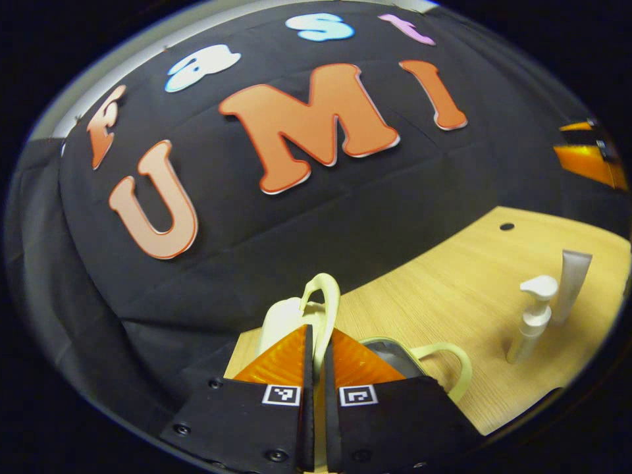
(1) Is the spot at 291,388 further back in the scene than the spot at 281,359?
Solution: No
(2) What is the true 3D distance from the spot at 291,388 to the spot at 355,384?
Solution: 27 millimeters
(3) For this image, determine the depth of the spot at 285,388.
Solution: 61 millimeters
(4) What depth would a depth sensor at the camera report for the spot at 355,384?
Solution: 68 millimeters
